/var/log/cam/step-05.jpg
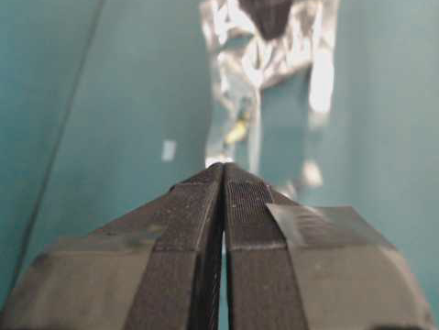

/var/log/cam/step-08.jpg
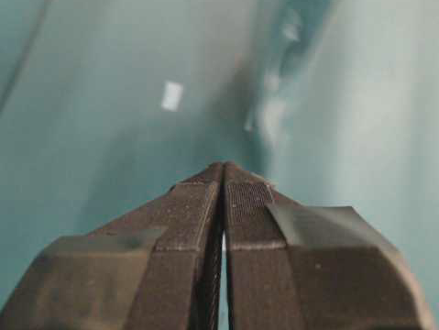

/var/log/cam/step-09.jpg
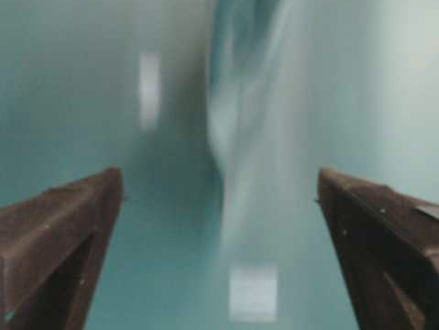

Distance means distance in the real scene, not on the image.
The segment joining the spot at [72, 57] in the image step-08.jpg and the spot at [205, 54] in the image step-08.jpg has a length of 7.9 cm.
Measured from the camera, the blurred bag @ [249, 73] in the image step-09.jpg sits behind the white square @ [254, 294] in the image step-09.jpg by 3.9 cm.
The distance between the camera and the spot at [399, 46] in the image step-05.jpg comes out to 54.8 cm.
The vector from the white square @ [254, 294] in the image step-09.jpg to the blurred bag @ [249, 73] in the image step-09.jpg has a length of 9.9 cm.
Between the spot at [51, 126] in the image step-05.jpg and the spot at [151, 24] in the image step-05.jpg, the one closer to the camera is the spot at [51, 126] in the image step-05.jpg.
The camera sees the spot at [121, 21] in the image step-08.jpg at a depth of 36.0 cm.
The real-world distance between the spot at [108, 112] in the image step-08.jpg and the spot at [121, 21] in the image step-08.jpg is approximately 6.8 cm.
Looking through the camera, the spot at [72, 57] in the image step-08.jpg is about 34.2 cm away.
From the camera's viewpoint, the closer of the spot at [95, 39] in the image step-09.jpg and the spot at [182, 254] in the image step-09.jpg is the spot at [182, 254] in the image step-09.jpg.
